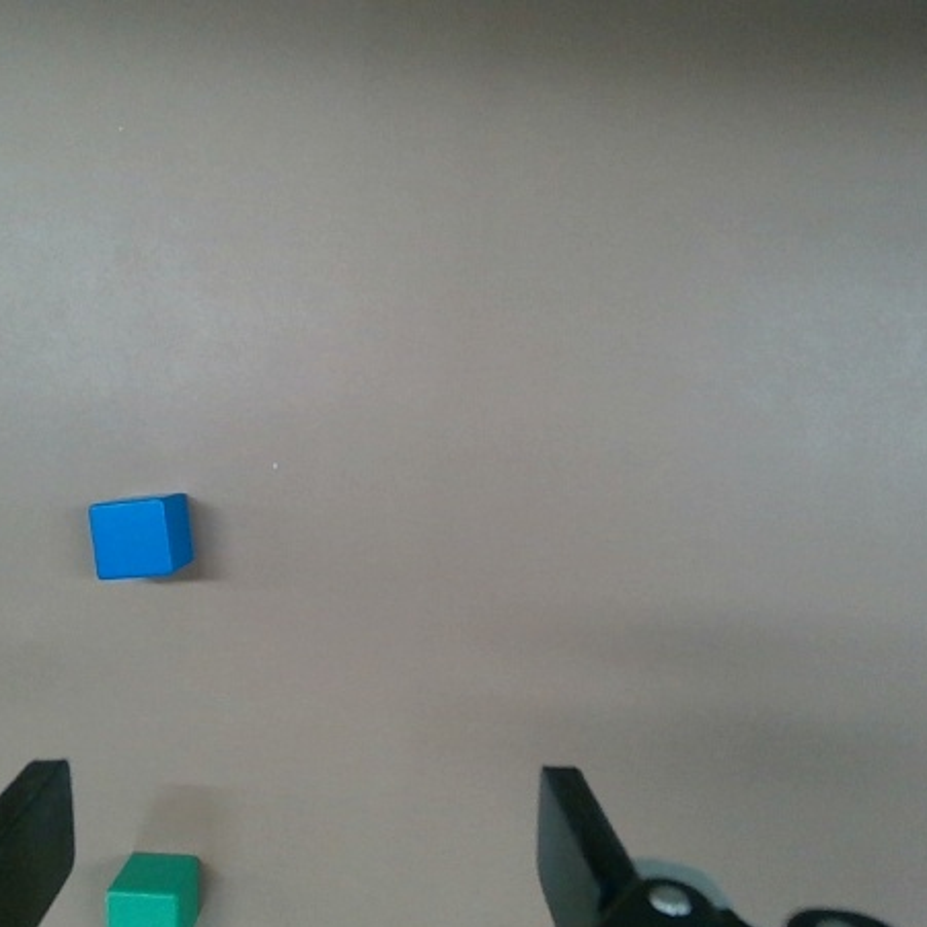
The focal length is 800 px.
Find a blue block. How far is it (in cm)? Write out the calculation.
Position in the image: (140, 537)
Endpoints: (93, 544), (191, 533)
Size in the image = sqrt((191 - 93)**2 + (544 - 533)**2) = 99 px
True size ~ 6.4 cm
Depth = focal length * true size / size in the image = 800 * 6.4 / 99 = 51.7 cm
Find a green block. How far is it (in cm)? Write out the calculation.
Position in the image: (153, 907)
Endpoints: (105, 907), (198, 907)
Size in the image = 198 - 105 = 93 px
True size ~ 6.3 cm
Depth = focal length * true size / size in the image = 800 * 6.3 / 93 = 54.2 cm
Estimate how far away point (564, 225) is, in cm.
51.9
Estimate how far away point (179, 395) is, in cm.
54.3
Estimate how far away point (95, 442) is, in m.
0.549
